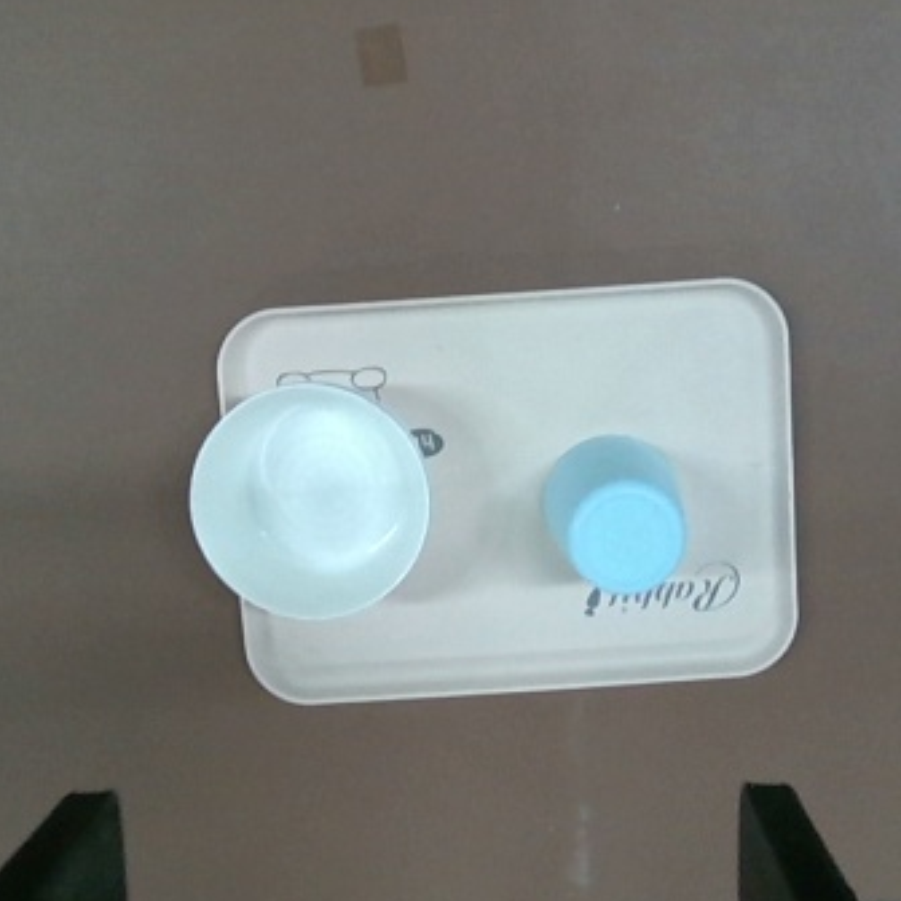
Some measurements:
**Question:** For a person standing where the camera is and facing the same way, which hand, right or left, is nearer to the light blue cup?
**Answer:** right

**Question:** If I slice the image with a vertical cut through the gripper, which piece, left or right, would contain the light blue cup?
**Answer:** right

